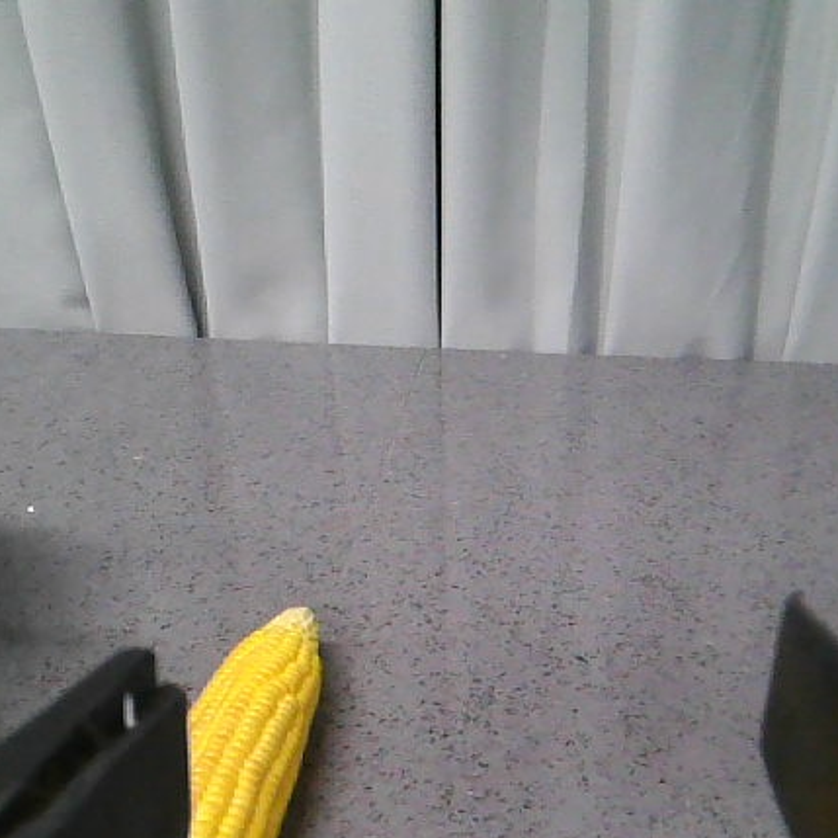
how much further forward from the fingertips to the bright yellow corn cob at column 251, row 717 ~0.195 metres
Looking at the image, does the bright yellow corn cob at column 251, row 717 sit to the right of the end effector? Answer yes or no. No
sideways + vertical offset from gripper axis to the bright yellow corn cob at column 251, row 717 0.077 metres to the left / 0.144 metres down
